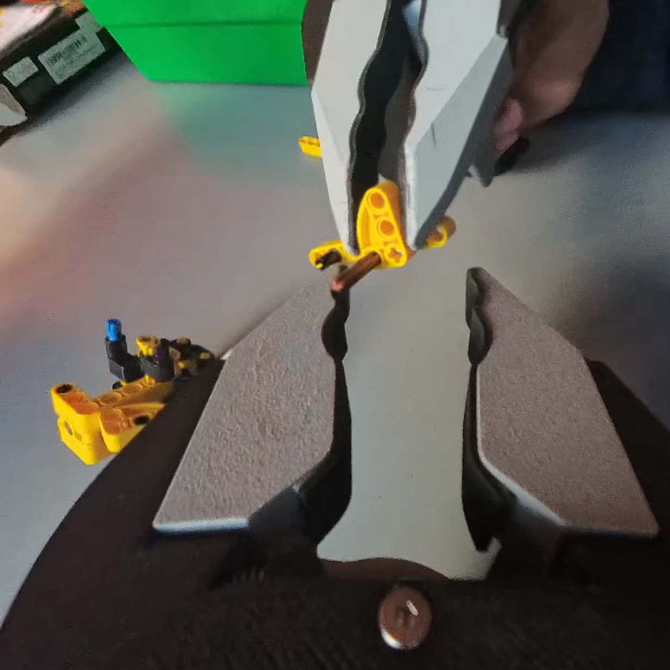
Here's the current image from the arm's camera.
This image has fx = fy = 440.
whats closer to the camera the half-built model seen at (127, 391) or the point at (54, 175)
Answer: The half-built model seen at (127, 391).
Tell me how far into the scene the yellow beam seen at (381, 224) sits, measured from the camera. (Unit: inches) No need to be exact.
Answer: 5in.
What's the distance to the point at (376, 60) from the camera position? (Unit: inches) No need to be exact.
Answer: 5in.
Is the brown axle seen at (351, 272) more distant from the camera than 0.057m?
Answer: Yes.
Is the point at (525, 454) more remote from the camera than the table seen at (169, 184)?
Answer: No.
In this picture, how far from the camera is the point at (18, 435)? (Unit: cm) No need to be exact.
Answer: 25cm.
